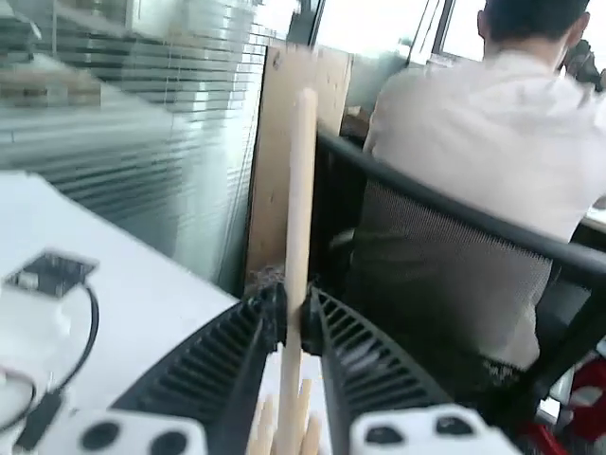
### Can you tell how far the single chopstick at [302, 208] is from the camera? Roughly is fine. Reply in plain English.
From the lens, the single chopstick at [302, 208] is about 13 centimeters away.

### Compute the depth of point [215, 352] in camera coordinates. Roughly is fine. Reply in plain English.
The camera is separated from point [215, 352] by 10 centimeters.

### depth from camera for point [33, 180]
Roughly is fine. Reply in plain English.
In camera coordinates, point [33, 180] has a depth of 64 centimeters.

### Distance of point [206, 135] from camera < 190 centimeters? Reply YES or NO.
YES

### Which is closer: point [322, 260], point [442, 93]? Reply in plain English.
Looking at point [322, 260] and point [442, 93], what sits nearer the lens is point [442, 93].

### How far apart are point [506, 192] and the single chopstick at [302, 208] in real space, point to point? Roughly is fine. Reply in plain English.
distance from point [506, 192] to the single chopstick at [302, 208] is roughly 61 centimeters

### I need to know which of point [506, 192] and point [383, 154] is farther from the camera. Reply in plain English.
Ranking point [506, 192] and point [383, 154] by depth, the farther comes out as point [383, 154].

